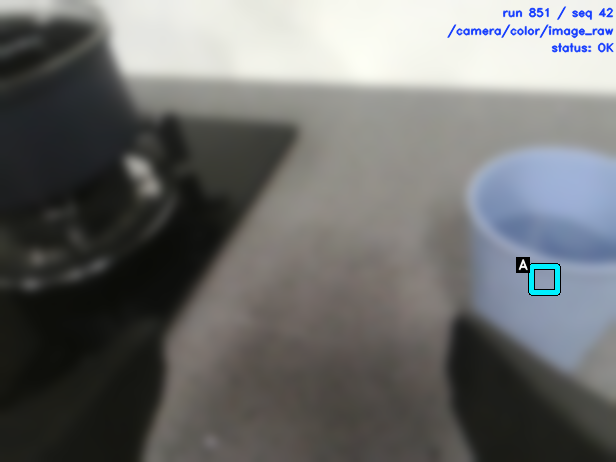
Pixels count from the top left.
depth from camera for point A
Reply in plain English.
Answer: Maybe 19.3 cm.
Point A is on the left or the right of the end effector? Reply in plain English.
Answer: Right, no doubt.
